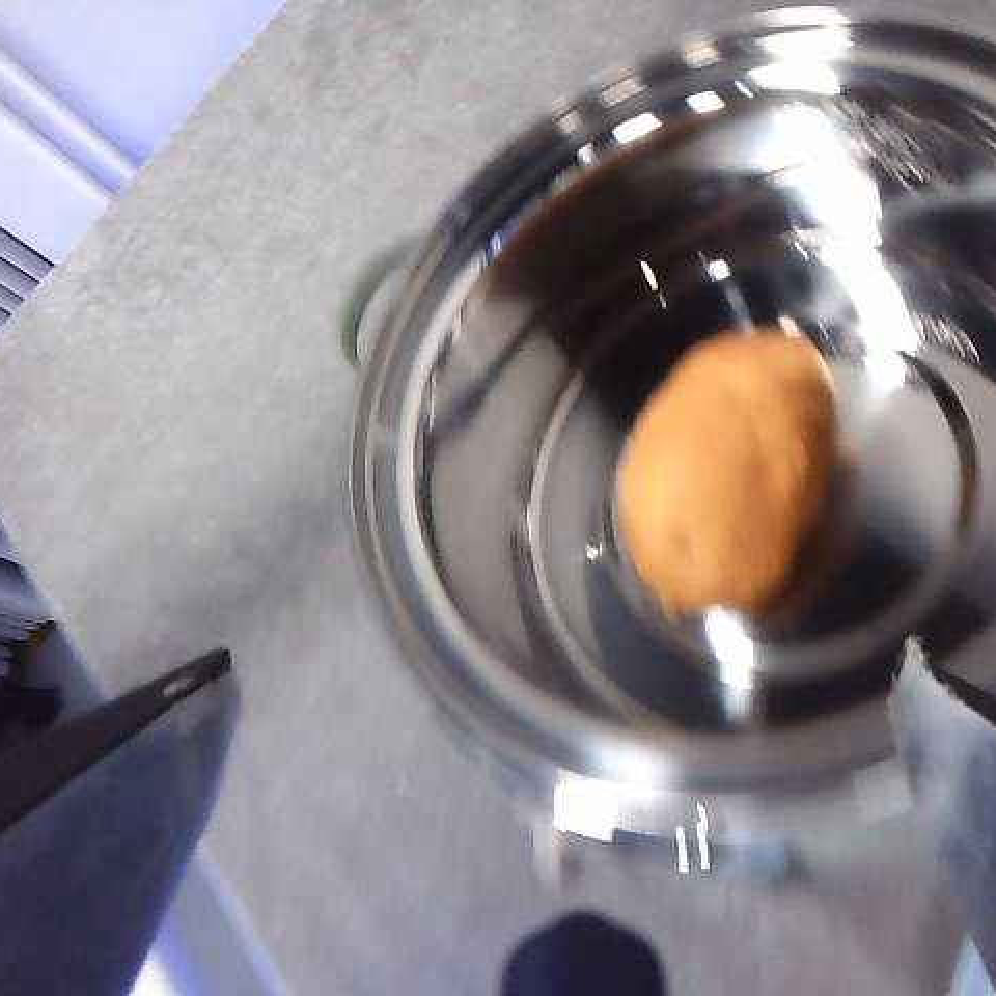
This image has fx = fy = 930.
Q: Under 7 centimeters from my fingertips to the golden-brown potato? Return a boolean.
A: false
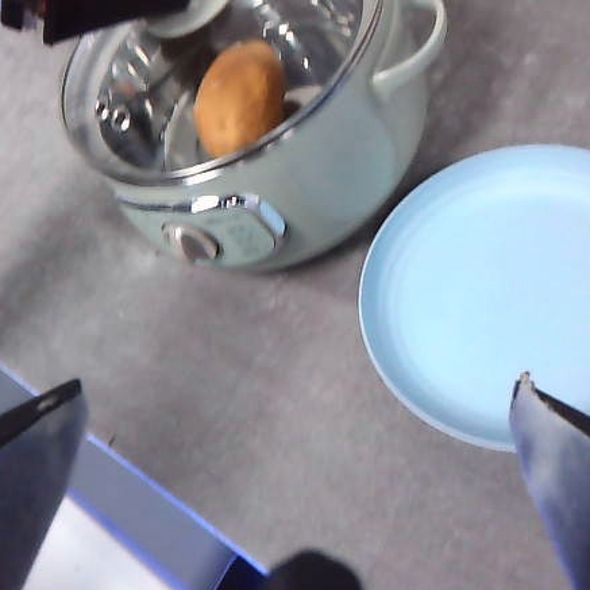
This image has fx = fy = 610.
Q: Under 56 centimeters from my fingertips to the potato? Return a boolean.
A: true
